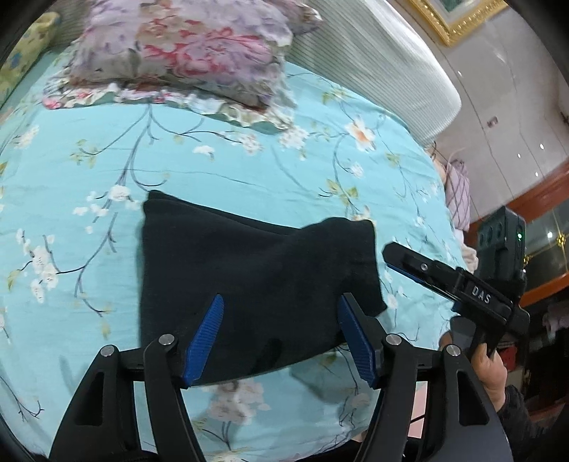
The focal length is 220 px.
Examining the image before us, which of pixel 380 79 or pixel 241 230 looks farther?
pixel 380 79

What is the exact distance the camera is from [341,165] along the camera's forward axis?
405 millimetres

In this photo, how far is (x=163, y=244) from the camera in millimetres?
169

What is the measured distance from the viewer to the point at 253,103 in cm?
33.6

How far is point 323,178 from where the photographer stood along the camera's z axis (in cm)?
37.4

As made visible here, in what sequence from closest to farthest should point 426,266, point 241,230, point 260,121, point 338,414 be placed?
1. point 426,266
2. point 241,230
3. point 338,414
4. point 260,121

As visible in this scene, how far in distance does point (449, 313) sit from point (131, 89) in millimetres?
889

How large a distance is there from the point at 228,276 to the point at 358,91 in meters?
0.592

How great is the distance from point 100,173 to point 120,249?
0.105m

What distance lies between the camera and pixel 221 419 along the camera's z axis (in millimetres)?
176

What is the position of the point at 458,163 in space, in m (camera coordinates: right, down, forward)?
(1.367, -0.584, 1.195)

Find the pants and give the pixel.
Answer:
(249, 284)

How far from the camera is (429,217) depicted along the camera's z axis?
534mm

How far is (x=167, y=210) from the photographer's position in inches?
7.01

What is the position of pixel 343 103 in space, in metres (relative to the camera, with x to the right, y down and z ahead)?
(0.155, -0.333, 0.450)

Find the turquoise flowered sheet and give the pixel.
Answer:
(231,171)

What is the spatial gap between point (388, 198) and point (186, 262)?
43.4 centimetres

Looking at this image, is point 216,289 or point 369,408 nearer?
point 216,289

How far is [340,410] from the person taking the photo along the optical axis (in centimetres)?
23.5
